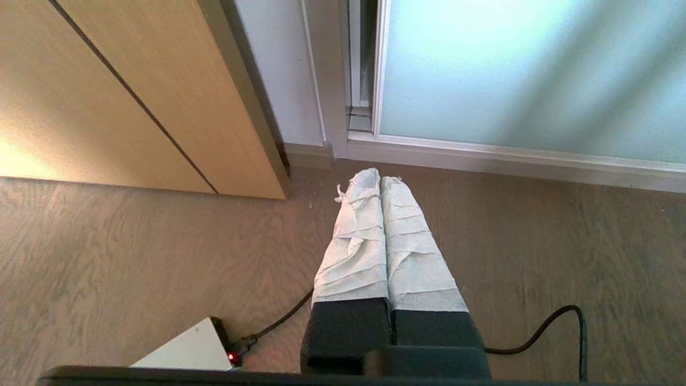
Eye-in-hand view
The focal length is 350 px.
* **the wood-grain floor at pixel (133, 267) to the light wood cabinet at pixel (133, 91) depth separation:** 23 cm
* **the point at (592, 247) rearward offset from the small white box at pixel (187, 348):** 11 cm
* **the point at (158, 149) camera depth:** 62 cm
